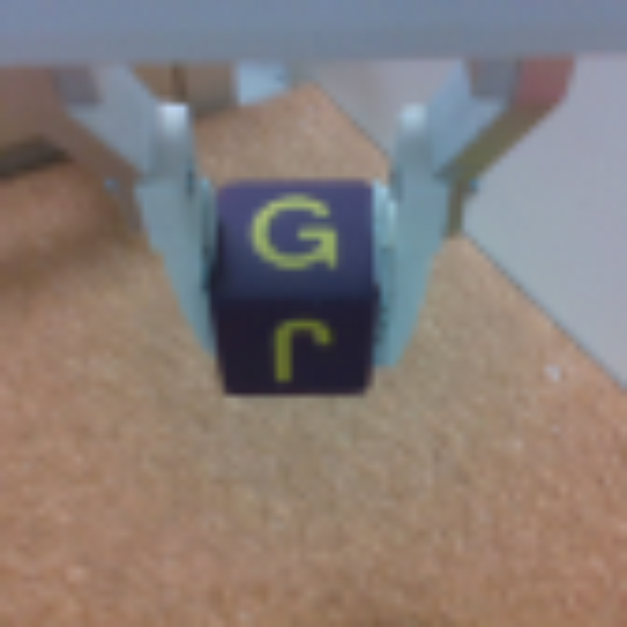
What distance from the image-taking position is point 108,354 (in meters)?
0.377

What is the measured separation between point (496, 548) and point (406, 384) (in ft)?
0.278

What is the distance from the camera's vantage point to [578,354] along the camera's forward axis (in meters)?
0.381

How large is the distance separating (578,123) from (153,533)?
288 mm

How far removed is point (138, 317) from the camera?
0.392 metres

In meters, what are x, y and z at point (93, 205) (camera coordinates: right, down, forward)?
(-0.128, -0.062, 0.443)

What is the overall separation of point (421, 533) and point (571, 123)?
0.226 m

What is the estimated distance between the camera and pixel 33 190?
1.478 ft

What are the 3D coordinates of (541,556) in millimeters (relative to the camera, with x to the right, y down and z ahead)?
(88, 97, 318)

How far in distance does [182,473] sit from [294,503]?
0.165 ft

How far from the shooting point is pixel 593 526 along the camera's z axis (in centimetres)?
32.6

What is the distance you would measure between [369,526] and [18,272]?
0.738ft

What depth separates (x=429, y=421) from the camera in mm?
355

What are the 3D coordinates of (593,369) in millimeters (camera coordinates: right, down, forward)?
(130, 26, 376)

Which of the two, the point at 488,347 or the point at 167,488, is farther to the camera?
the point at 488,347

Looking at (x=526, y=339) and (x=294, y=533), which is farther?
(x=526, y=339)

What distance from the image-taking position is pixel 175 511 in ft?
1.073

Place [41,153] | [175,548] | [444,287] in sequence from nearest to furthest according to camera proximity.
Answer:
[175,548]
[444,287]
[41,153]

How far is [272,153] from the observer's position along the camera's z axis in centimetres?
47.2

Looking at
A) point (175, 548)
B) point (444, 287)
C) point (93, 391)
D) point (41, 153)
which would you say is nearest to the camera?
point (175, 548)

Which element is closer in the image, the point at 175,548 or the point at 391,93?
the point at 175,548

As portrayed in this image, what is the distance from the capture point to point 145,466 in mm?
340

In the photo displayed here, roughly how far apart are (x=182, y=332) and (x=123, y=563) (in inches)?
4.59
